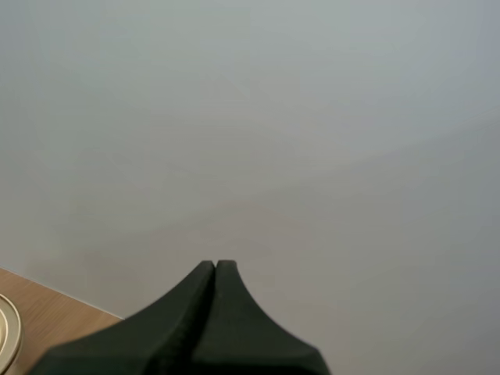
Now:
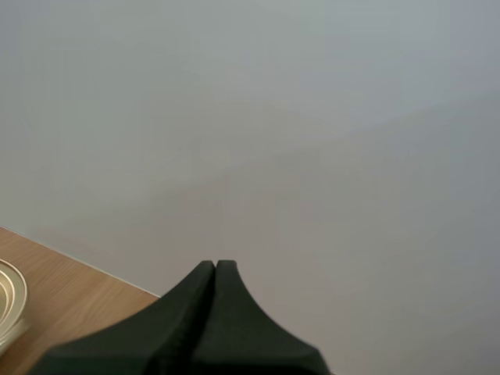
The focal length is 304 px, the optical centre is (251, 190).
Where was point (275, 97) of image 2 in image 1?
[262, 138]
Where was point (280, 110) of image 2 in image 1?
[267, 150]
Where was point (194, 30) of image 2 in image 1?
[186, 79]
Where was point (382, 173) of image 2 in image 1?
[365, 206]
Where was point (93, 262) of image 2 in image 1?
[87, 299]
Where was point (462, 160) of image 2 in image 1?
[439, 193]
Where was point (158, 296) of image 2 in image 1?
hidden
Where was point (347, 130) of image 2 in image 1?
[330, 167]
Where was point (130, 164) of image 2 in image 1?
[125, 202]
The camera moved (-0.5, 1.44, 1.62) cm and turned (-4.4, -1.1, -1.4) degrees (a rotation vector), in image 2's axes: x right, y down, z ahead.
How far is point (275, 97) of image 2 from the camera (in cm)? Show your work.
In image 1: (262, 138)
Lens distortion: small
With the camera's turn undone = (262, 138) rotated by (4.4, 1.1, 1.4) degrees = (270, 114)
Parallax in y = 114 - 97 = 17 px
Pixels from centre = 114 - 190 = -76 px
Depth = (focal length * move down - pixels from centre * move ahead) / parallax = (304 * 1.44 - (-76) * 1.62) / 17 = (437.76 - (-123.12)) / 17 = 560.88 / 17 = 33.0 cm
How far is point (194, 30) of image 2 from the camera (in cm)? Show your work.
In image 1: (186, 79)
Lens distortion: small
With the camera's turn undone = (186, 79) rotated by (4.4, 1.1, 1.4) degrees = (193, 51)
Parallax in y = 51 - 30 = 21 px
Pixels from centre = 51 - 190 = -139 px
Depth = (focal length * move down - pixels from centre * move ahead) / parallax = (304 * 1.44 - (-139) * 1.62) / 21 = (437.76 - (-225.18)) / 21 = 662.94 / 21 = 31.6 cm
